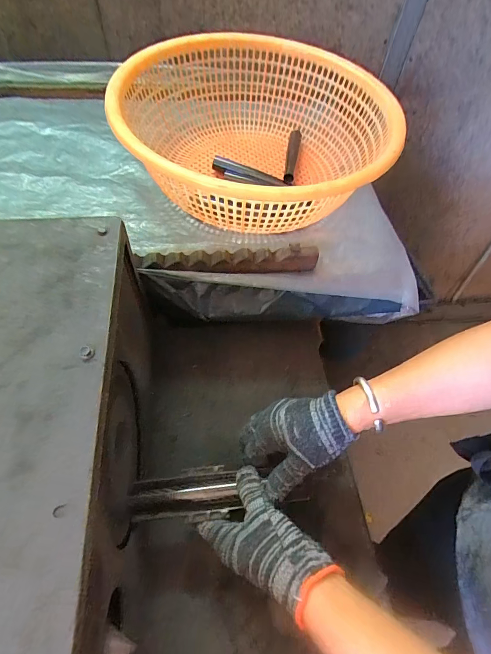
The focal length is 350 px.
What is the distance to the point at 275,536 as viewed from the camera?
1.008ft

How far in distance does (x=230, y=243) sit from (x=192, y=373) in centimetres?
20.0

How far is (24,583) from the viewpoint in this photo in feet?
0.660

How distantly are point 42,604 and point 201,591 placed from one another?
0.772 ft

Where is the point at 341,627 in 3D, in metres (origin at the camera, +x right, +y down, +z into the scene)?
(0.071, 0.224, 0.264)

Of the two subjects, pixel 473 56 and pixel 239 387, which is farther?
pixel 473 56

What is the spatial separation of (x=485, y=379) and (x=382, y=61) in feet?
2.620

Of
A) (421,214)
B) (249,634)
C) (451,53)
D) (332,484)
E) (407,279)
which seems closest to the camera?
(249,634)

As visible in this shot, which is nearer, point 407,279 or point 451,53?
point 407,279

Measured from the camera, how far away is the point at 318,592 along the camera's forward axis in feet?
0.922

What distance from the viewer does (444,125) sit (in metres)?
0.937

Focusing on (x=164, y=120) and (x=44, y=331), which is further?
(x=164, y=120)

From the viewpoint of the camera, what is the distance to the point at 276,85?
63.5 centimetres

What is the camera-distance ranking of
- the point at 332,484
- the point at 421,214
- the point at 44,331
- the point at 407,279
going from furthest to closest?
1. the point at 421,214
2. the point at 407,279
3. the point at 332,484
4. the point at 44,331

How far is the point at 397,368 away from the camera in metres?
0.379

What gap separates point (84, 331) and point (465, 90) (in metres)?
1.092

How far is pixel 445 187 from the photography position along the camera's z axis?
1126 millimetres

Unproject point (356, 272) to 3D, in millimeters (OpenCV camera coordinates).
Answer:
(162, -80, 517)

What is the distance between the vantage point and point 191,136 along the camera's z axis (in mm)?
629

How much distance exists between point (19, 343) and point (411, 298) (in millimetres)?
476

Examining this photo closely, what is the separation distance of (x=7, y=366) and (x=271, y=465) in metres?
0.269

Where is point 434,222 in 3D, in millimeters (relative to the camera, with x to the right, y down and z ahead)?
(659, -366, 1234)

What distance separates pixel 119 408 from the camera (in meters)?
0.367
